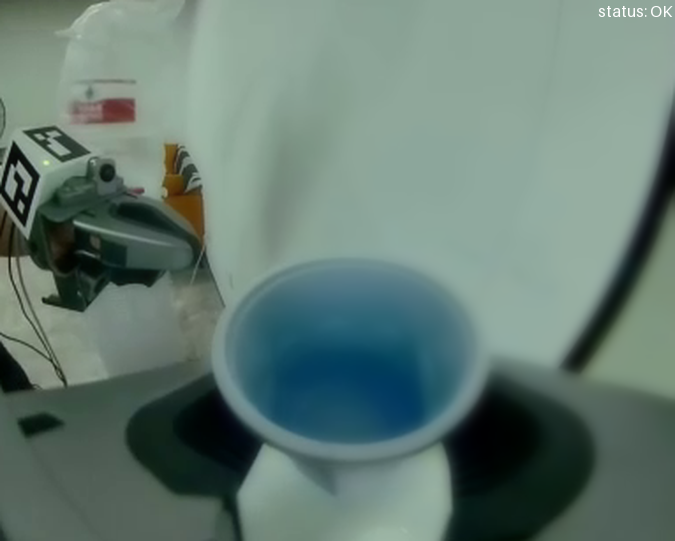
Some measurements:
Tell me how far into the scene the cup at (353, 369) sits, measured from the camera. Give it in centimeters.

around 11.3 cm

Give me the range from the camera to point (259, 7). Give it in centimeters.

around 52.7 cm

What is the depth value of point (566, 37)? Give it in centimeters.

around 11.2 cm

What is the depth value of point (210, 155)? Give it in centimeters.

around 124.4 cm

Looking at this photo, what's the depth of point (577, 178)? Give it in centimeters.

around 14.9 cm

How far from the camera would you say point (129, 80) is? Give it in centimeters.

around 42.7 cm

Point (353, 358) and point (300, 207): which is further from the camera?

point (300, 207)

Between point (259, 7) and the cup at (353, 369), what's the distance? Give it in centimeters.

around 92.6 cm

